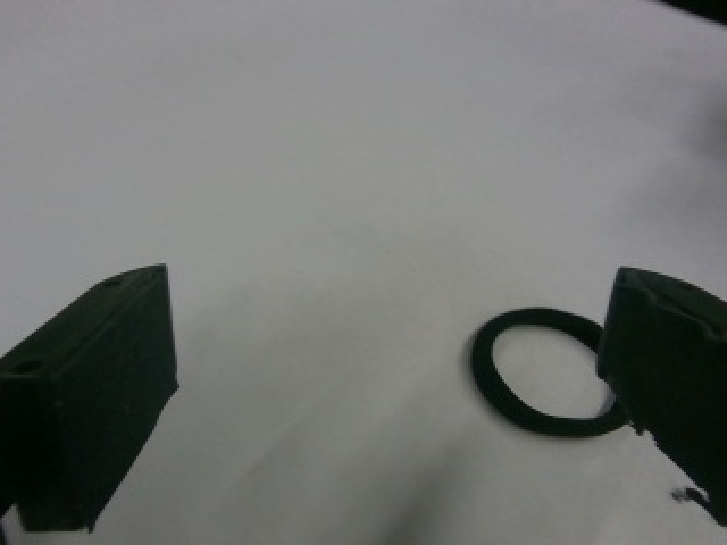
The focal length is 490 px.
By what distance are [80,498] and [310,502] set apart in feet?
0.225

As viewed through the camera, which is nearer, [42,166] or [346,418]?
[346,418]

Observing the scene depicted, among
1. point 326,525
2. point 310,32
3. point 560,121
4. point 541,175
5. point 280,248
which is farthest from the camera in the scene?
point 310,32

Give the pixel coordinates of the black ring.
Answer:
(541,375)

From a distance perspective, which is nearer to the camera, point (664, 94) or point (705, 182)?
point (705, 182)

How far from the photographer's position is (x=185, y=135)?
8.11 inches

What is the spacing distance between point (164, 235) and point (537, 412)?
0.133 metres

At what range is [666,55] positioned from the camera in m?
0.321

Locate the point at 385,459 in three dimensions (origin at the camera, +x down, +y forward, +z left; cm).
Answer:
(5.0, 13.1, -0.6)

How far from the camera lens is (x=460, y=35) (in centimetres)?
30.2

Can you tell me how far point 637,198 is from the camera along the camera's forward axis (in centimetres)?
22.1

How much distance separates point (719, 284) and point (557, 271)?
6.5 cm

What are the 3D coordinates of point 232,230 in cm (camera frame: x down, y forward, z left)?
(-1.5, 17.5, 4.7)

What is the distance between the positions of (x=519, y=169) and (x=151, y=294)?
18.2 centimetres

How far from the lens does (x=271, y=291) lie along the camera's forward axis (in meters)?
0.161

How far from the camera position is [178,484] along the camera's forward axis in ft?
0.392

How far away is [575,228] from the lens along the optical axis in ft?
0.665

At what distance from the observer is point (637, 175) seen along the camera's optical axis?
0.760ft
